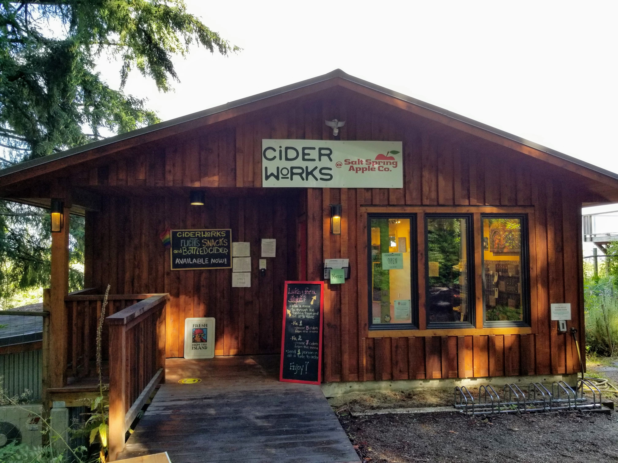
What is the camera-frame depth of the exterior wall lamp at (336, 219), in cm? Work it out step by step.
Edges: (335, 204), (335, 234)
Physical size parallel to the image plane ≈ 38.0 cm
Size in the image = 234 − 204 = 30 px
Focal length ≈ 460 px
Distance = focal length × physical size / size in the image = 460 × 38.0 / 30 = 582.7 cm
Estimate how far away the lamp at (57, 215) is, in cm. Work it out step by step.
Edges: (57, 199), (56, 232)
Physical size parallel to the image plane ≈ 38.7 cm
Size in the image = √((57 − 56)² + (232 − 199)²) = 33 px
Distance = focal length × physical size / size in the image = 460 × 38.7 / 33 = 539.5 cm
